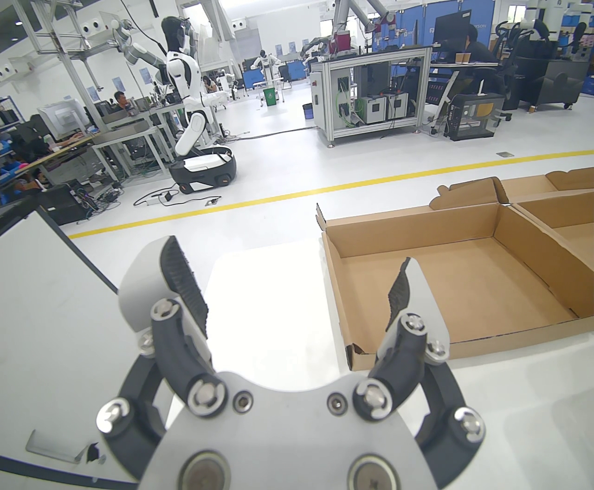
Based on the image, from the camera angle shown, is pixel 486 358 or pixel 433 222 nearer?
pixel 486 358

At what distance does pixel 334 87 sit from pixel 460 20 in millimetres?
1374

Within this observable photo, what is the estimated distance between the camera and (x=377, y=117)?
2.758m

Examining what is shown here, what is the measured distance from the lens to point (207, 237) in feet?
5.950

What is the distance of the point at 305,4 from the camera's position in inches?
176.60

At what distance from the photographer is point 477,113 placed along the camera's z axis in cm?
229.4

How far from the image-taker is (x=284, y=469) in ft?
0.147

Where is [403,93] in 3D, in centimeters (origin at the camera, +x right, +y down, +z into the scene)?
(141.0, -192.8, 266.1)

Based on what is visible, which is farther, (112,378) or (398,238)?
(112,378)

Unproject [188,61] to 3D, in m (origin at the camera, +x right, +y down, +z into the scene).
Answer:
(-0.914, -1.680, 1.901)

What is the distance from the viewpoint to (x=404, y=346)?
2.89 inches

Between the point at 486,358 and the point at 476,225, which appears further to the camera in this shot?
the point at 476,225

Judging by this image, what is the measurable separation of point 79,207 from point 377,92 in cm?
404.3

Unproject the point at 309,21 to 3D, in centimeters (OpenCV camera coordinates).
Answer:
(44.5, -510.7, 467.6)

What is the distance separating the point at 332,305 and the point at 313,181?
201.6 centimetres

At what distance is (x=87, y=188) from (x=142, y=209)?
4.768ft

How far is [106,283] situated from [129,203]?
2728 millimetres

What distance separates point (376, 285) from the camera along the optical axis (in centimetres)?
36.3

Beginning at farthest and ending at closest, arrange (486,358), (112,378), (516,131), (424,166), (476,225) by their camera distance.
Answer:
1. (516,131)
2. (424,166)
3. (112,378)
4. (476,225)
5. (486,358)

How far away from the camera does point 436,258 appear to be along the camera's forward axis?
382 mm

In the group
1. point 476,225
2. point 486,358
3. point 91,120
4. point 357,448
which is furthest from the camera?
point 91,120

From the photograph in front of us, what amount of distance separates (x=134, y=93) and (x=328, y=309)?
549.9 cm

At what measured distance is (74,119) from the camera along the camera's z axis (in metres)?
2.894
